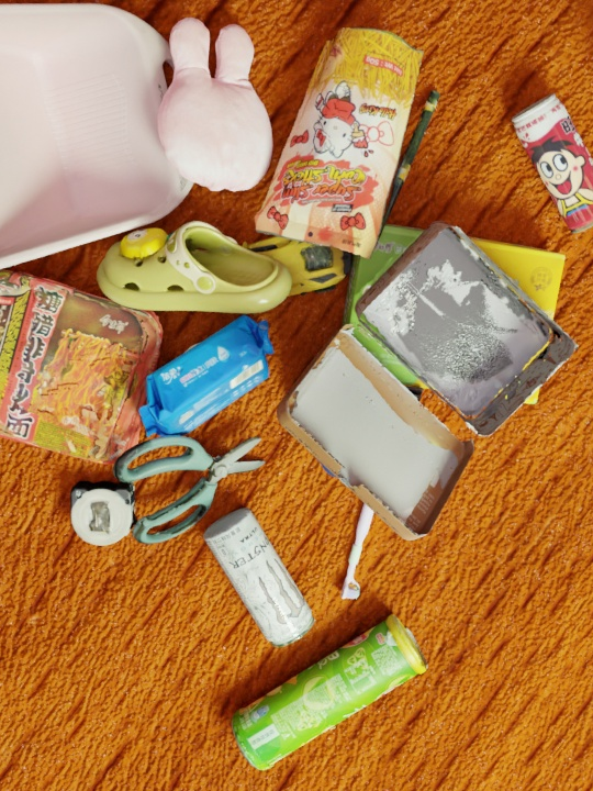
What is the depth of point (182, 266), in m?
0.920
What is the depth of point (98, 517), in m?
1.044
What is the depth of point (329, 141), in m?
0.930
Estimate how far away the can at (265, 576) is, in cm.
107.7
